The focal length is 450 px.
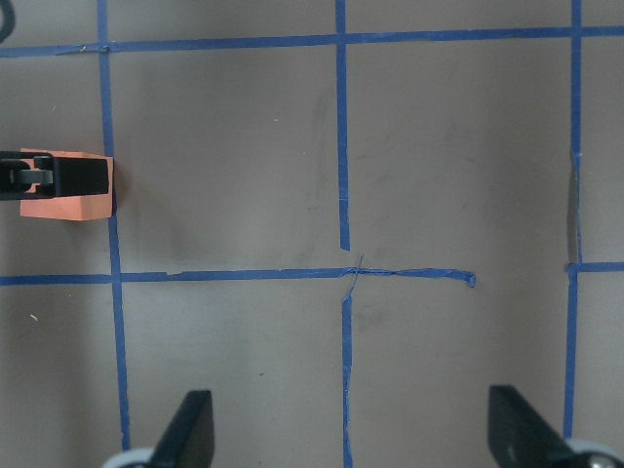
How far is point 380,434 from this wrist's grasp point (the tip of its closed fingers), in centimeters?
37.3

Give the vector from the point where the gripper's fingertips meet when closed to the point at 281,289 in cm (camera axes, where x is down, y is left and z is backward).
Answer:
(-0.1, 4.6, -31.9)

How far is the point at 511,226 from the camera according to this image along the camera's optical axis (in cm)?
46.8

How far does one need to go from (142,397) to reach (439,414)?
0.32 m

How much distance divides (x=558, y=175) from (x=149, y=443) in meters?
0.52

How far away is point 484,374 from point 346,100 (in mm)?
323

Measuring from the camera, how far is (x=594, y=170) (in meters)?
0.46

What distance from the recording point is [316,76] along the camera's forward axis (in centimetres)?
45.7

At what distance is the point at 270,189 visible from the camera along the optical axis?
46.9 cm

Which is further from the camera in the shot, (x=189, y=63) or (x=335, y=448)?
(x=335, y=448)

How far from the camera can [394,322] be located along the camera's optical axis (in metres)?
0.48

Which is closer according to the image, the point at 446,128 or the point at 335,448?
the point at 446,128

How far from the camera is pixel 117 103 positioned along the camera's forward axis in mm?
463

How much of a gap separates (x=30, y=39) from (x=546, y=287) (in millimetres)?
589

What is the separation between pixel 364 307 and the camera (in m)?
0.48

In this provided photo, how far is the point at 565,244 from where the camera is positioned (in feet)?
1.54

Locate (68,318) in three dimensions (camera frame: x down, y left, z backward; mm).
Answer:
(89, 263, -486)

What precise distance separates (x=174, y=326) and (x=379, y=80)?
334mm

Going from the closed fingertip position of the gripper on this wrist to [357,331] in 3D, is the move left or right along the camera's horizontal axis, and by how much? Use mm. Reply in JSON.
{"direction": "right", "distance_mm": 35}

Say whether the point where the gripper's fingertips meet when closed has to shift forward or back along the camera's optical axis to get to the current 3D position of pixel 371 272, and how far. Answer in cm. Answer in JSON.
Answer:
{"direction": "forward", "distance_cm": 31.5}

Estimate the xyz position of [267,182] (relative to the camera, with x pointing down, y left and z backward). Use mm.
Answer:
(-55, 47, -468)

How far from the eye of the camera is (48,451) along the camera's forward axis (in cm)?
50.1

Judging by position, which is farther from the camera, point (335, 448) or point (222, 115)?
point (335, 448)

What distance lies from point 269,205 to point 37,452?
38.0cm

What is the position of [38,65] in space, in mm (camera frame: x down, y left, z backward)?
(-174, 281, -460)
